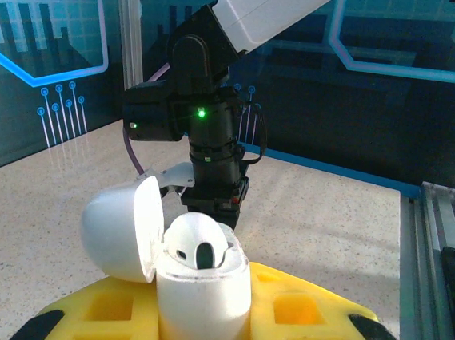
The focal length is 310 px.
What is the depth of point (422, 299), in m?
0.382
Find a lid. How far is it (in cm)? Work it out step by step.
Pixel: (123, 225)
Edges: (122, 186), (122, 278)
Span in the image = 278 - 186 = 92 px
Physical span: about 1.9 cm
Depth = focal length * physical span / span in the image = 310 * 1.9 / 92 = 6.4 cm
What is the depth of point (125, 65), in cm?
84.4
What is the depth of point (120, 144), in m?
0.739
